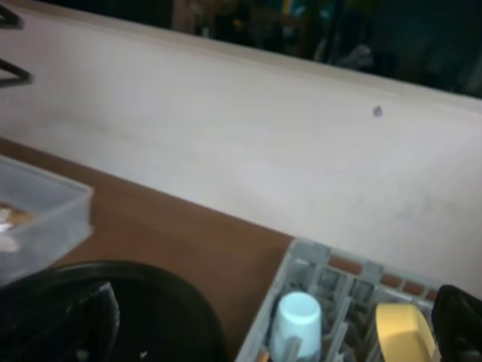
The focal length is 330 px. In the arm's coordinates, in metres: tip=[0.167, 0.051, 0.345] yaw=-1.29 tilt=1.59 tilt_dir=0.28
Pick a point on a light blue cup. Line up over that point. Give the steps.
Light blue cup: pixel (296, 323)
Going straight down, the gripper lands: below the picture
Error right in the picture ≈ 0.081 m
Error up in the picture ≈ 0.236 m
Picture right, in the arm's axes = (cos(yaw), sin(yaw)) = (cos(-1.29), sin(-1.29)) = (0.277, -0.961)
Picture up, in the arm's axes = (-sin(yaw), cos(yaw)) = (0.961, 0.277)
Move = error right × picture right + error up × picture up = 0.081 × (0.277, -0.961) + 0.236 × (0.961, 0.277) = (0.249, -0.012) m
New position = tip + move = (0.167, 0.051) + (0.249, -0.012) = (0.416, 0.039) m
Length of the move = √(0.249² + (-0.012)²) = 0.249 m
Lined up to begin with (within 0.02 m)? 0.249 ≥ 0.02, so no
